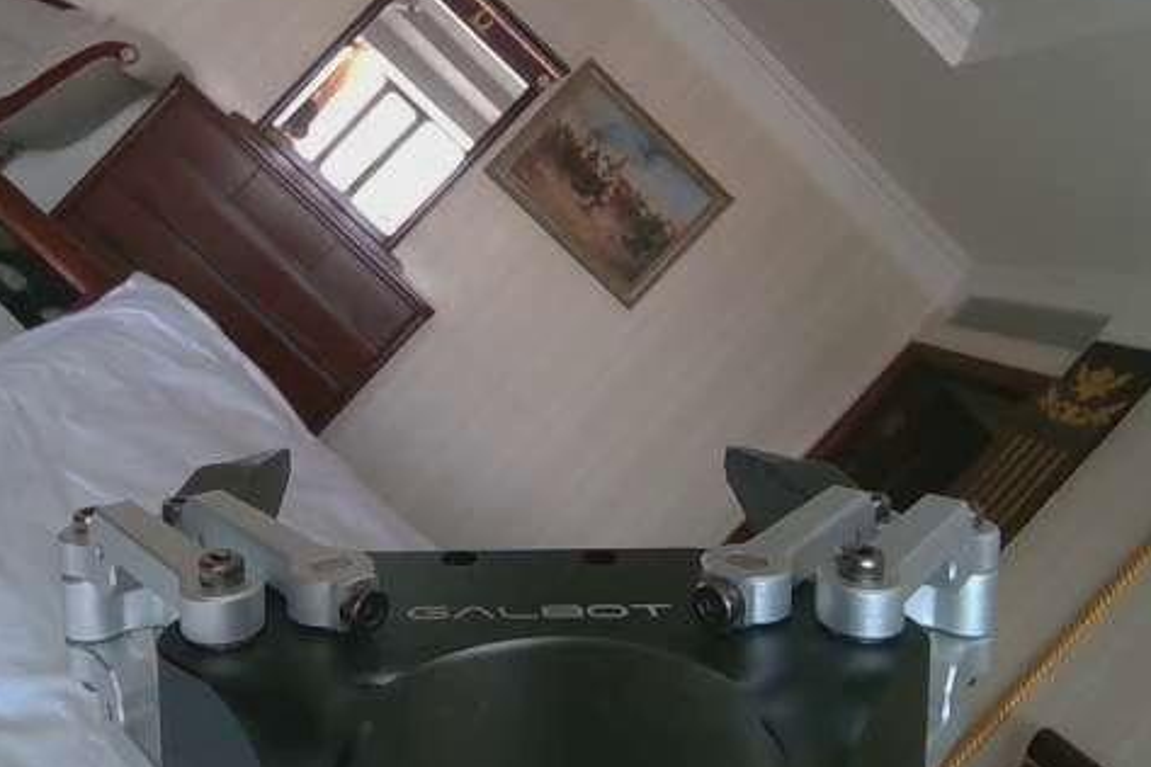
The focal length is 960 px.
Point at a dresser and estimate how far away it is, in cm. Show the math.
Pixel: (241, 263)
Edges: (122, 141), (374, 372)
Apparent span = √((374 - 122)² + (372 - 141)²) = 342 px
Actual span ≈ 113.3 cm
Distance = focal length · actual span / apparent span = 960 · 113.3 / 342 = 318.0 cm
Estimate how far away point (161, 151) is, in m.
3.150
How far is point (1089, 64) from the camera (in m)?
2.425
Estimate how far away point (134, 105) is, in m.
3.441
